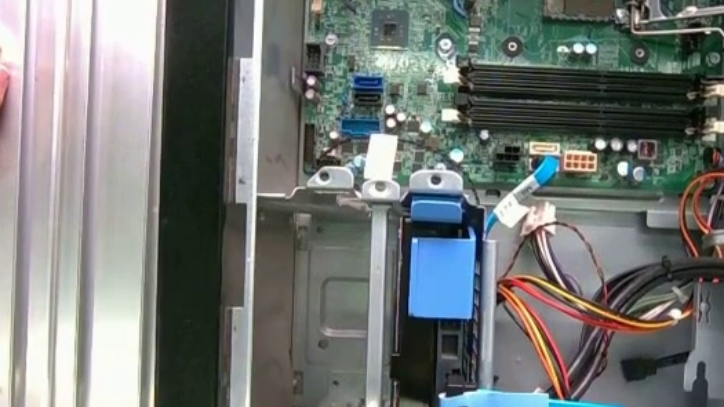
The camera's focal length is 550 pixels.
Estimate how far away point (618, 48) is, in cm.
31.6
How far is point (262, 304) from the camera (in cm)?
25.9
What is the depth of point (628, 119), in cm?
31.2
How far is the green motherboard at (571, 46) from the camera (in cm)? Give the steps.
True span ≈ 24.2 cm
Opposite edges: (306, 36), (721, 52)
Span in the image = √((721 − 306)² + (52 − 36)²) = 415 px
Depth = focal length × true span / span in the image = 550 × 24.2 / 415 = 32.1 cm
